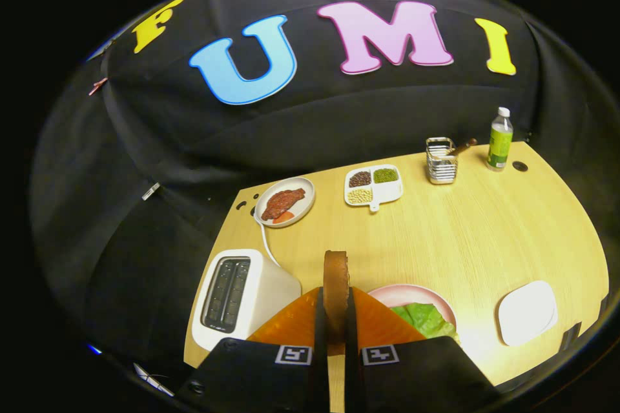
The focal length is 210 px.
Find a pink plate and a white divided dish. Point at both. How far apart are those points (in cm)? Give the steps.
Pink plate: at (402, 292), depth: about 33.7 cm
White divided dish: at (373, 186), depth: about 56.7 cm
Difference across the image: about 24.2 cm
Depth difference = 56.7 - 33.7 = 23.0 cm
Straight-line distance = sqrt(difference across the image^2 + depth difference^2) = sqrt(24.2^2 + 23.0^2) = 33.4 cm
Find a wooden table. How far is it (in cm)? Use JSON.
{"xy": [469, 232], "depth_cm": 39.5}
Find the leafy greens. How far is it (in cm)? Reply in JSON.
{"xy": [427, 319], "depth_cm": 27.2}
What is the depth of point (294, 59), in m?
0.42
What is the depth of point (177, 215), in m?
0.78
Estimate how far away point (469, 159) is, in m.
0.55
